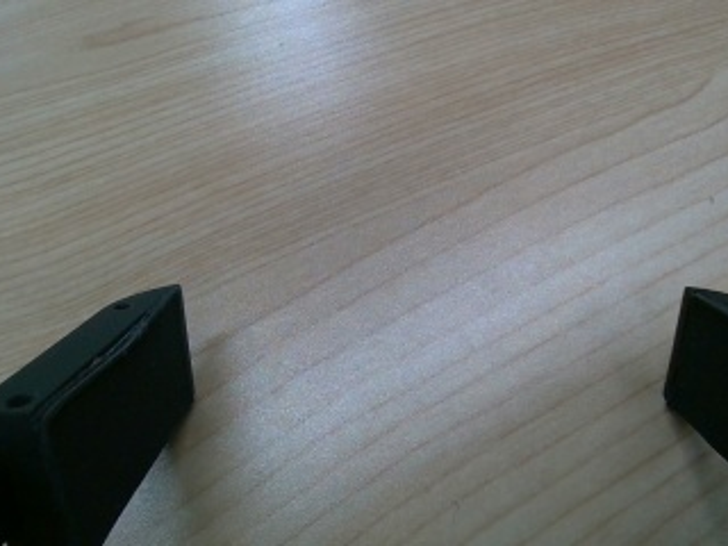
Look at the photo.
- How far from the camera would you say the spot at pixel (594, 324) is?
- ~10.6 cm
- How much distance separates the camera from the spot at pixel (610, 508)?
- ~9.1 cm
- How far off is the spot at pixel (399, 228) from whoever took this picture?
- ~11.8 cm
- Of the spot at pixel (494, 60) and the spot at pixel (640, 385), which has the smaller depth?
- The spot at pixel (640, 385)
- Depth reading at the spot at pixel (608, 315)?
- ~10.7 cm
- Distance, the spot at pixel (205, 335) to the spot at pixel (610, 508)?
- ~8.8 cm
